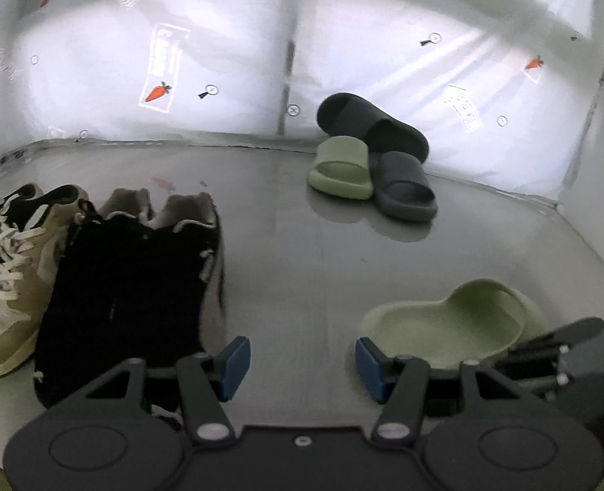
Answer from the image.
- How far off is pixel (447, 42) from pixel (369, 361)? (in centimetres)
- 72.5 centimetres
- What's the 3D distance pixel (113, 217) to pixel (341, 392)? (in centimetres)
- 25.2 centimetres
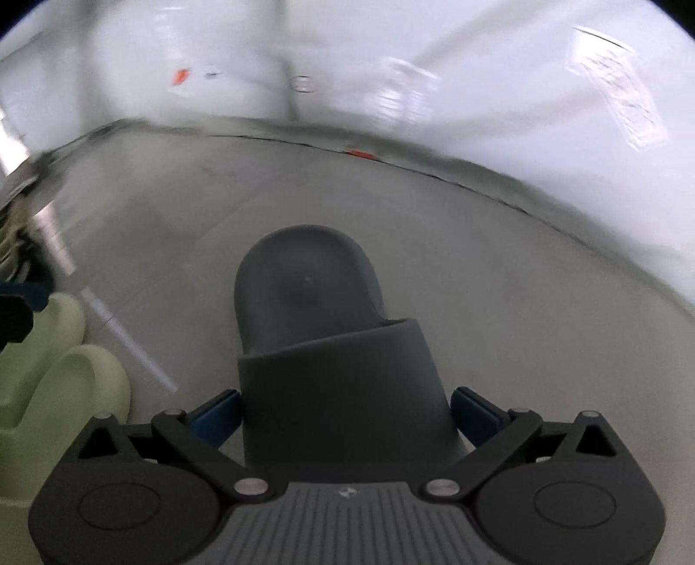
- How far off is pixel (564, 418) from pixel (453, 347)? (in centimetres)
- 9.9 centimetres
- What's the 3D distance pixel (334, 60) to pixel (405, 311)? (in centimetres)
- 37.0 centimetres
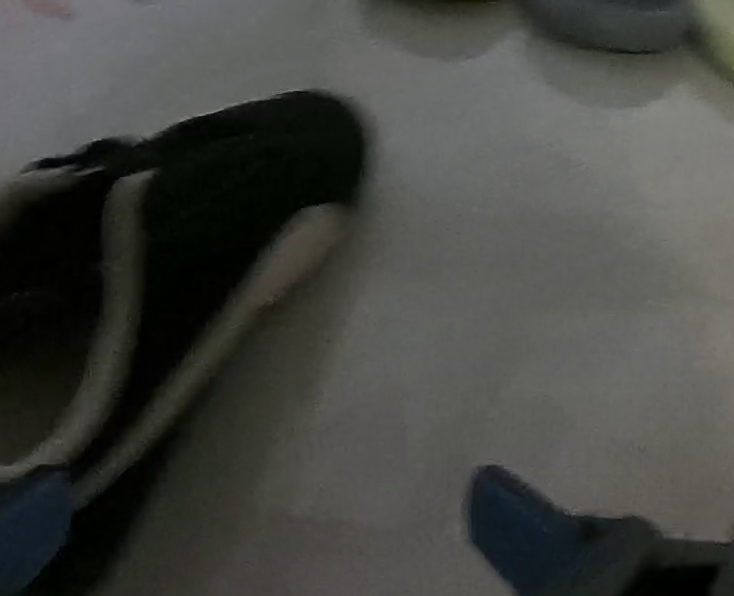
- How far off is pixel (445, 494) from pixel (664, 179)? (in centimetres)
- 20.2 centimetres
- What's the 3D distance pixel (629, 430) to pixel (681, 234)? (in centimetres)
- 11.2 centimetres
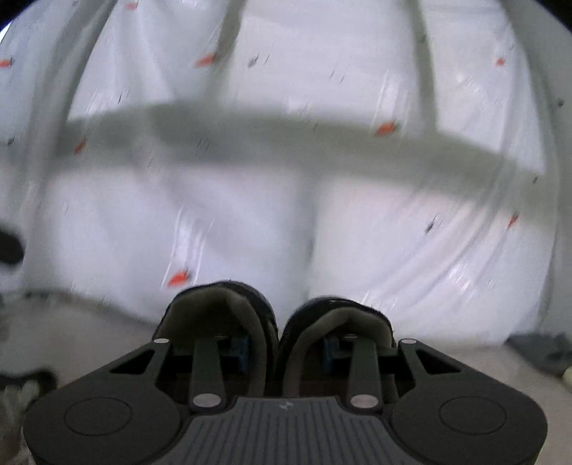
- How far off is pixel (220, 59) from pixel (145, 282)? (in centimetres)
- 62.4 centimetres
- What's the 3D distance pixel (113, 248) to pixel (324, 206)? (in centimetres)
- 56.6 centimetres
